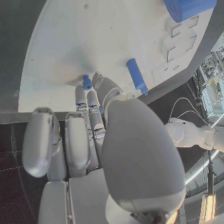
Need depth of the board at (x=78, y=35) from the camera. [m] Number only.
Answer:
0.080
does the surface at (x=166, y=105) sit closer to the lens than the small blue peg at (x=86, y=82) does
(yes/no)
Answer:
no
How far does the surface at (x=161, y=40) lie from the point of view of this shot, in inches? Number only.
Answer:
4.8
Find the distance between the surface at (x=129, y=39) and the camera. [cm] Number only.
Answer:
10.8
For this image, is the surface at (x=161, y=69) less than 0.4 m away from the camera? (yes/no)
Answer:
yes
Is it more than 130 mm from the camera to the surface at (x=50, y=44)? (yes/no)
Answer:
no
